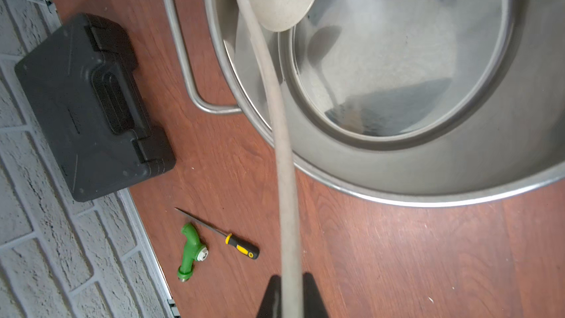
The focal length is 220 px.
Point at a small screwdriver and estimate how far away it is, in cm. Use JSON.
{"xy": [245, 246], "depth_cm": 37.0}
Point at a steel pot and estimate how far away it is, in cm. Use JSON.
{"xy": [479, 14], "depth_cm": 23.6}
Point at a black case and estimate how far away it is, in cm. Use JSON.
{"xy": [110, 151], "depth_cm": 33.1}
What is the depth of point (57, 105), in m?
0.34
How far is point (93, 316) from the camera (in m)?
0.39
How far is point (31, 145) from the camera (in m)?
0.36
